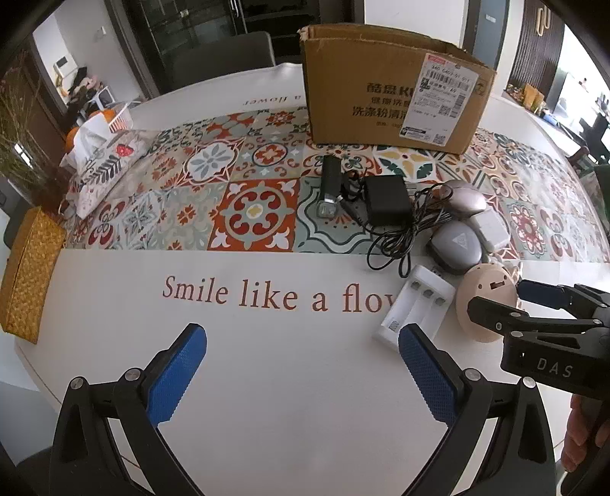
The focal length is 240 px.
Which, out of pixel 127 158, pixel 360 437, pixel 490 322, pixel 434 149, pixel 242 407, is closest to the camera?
pixel 490 322

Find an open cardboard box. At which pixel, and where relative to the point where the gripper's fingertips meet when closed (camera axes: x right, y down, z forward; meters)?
[393, 92], offset (0.104, -0.226, 0.073)

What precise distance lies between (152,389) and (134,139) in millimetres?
465

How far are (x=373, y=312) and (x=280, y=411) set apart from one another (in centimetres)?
11.6

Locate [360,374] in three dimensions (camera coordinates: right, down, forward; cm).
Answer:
(4.8, 9.4, 17.2)

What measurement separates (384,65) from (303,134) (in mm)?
161

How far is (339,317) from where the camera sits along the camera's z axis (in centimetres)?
19.5

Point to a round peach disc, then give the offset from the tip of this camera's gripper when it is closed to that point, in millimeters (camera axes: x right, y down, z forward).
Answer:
(474, 284), offset (145, -14, 27)

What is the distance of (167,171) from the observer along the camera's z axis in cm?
30.9

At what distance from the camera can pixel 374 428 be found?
0.492 ft

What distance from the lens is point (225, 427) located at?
0.524 ft

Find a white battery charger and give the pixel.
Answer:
(416, 305)

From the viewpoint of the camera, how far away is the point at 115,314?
0.215 metres

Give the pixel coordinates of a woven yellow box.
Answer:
(27,275)

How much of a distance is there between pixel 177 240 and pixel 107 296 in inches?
5.21

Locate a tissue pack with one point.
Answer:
(103, 164)

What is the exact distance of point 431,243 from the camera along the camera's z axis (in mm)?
194

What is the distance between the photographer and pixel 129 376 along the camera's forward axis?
62mm

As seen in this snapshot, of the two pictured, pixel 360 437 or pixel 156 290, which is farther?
pixel 156 290

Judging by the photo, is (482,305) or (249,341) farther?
(249,341)

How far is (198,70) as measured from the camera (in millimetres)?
528

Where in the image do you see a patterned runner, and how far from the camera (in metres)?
(248,191), 0.268 metres

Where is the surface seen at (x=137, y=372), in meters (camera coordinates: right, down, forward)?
(-0.063, 0.043, 0.065)
